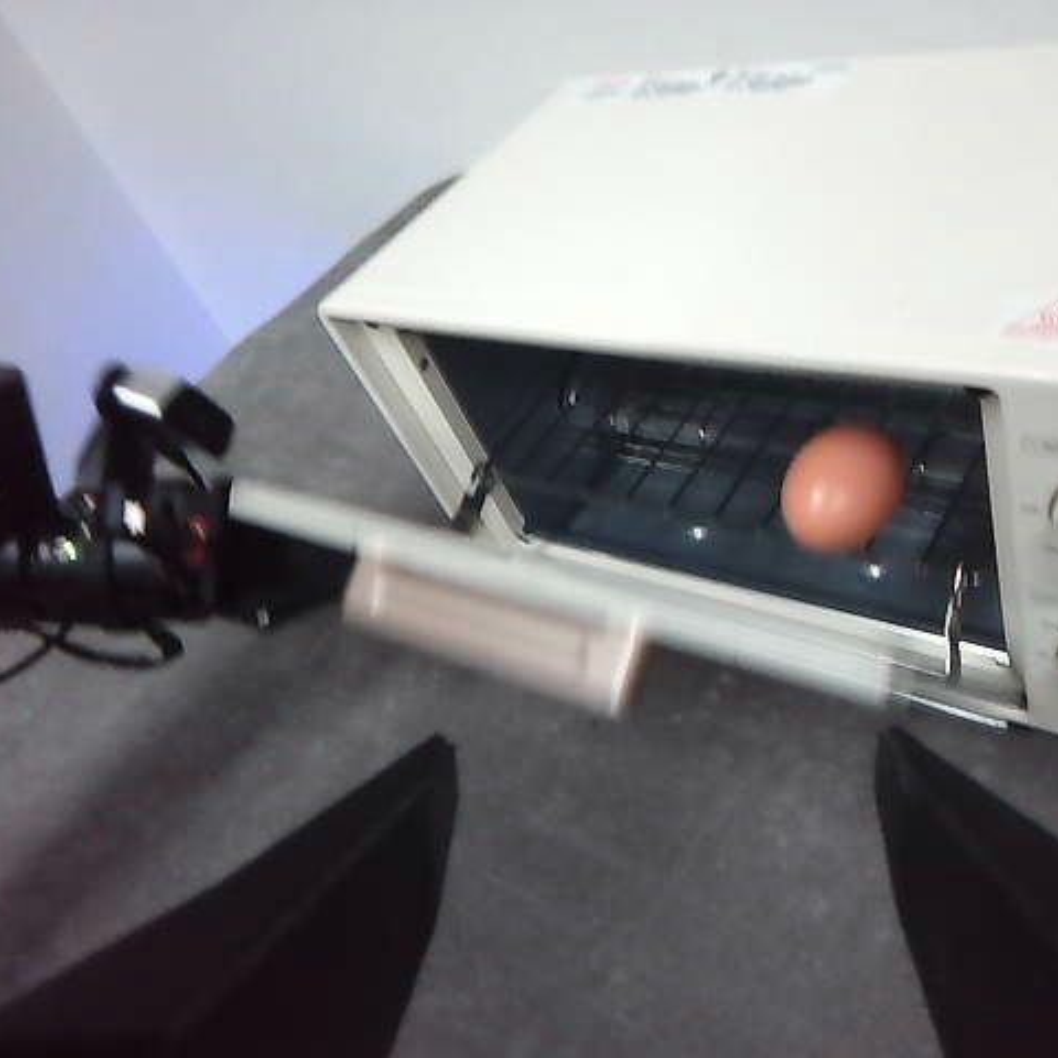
The egg @ x=845, y=483 — how wide is it in reality? Tell me briefly.
It's about 5.0 centimetres across.
